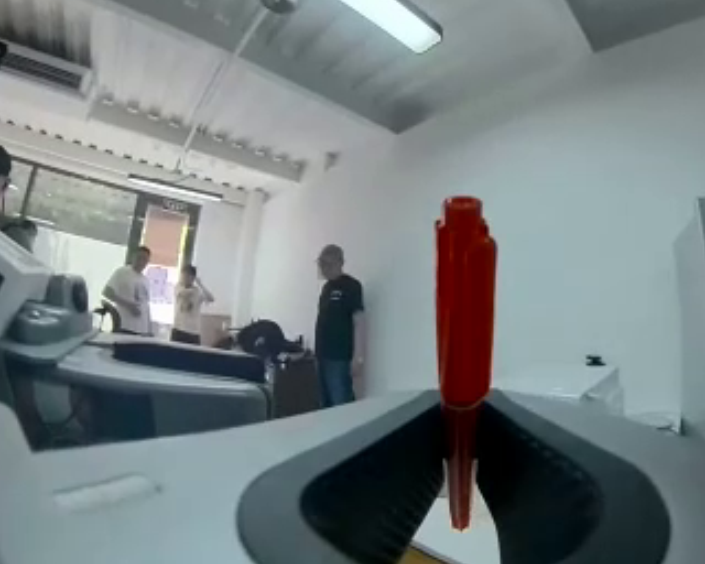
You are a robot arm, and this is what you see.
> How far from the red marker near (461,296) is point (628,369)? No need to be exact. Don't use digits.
One hundred fifty-seven centimetres
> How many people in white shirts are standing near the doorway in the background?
There are two people in white shirts.
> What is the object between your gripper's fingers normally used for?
Writing or drawing.
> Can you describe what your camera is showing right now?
A gripper is holding an upright red marker above a light-coloured surface, in a white-walled room with people standing in the background.
